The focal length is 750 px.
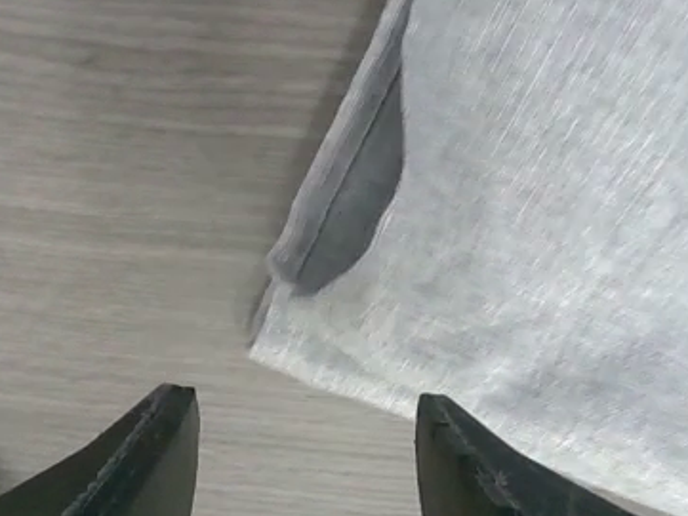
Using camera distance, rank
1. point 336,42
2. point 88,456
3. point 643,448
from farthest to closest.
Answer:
point 643,448
point 336,42
point 88,456

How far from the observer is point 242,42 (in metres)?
0.195

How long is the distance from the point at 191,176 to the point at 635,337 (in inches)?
5.32

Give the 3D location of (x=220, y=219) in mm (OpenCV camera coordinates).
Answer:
(-35, -10, 209)

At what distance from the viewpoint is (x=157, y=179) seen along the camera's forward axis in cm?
20.5

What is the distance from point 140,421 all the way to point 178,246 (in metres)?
0.097

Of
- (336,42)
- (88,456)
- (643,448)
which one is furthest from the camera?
(643,448)

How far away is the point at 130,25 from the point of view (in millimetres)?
192

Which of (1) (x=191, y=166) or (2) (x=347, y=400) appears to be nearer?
(1) (x=191, y=166)

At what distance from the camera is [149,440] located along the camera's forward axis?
4.32 inches

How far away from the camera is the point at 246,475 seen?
0.235 meters

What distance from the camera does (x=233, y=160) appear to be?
8.03 inches

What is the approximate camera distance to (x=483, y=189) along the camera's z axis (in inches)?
8.14

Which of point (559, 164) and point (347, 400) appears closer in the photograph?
point (559, 164)

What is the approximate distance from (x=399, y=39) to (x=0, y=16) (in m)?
0.101

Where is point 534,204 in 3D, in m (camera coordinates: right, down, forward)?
(0.052, -0.014, 0.208)

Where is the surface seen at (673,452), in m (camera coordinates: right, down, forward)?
(0.096, 0.057, 0.217)

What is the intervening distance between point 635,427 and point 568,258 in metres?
0.055

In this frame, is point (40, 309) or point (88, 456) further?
point (40, 309)

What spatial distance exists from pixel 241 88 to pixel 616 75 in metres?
0.097

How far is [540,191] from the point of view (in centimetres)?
20.7

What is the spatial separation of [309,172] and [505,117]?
0.176ft

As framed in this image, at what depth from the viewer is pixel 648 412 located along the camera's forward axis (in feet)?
0.725
